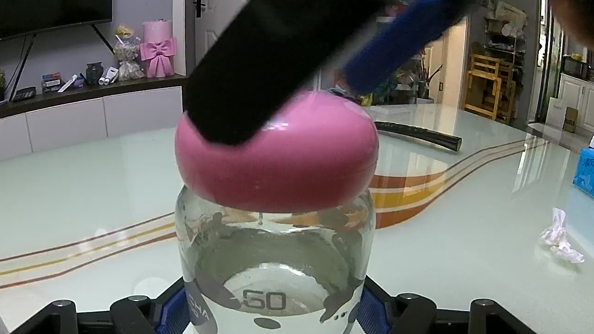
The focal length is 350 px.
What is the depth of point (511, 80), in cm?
262.4
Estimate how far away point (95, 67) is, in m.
1.489
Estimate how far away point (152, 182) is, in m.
0.360
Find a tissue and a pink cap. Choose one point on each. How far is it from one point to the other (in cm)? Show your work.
Tissue: pixel (555, 235), depth ≈ 24.8 cm
Pink cap: pixel (313, 158), depth ≈ 7.8 cm
Difference in the image plane ≈ 26.1 cm
Depth difference = 24.8 - 7.8 = 17.0 cm
Straight-line distance = sqrt(difference in the image plane^2 + depth difference^2) = sqrt(26.1^2 + 17.0^2) = 31.1 cm
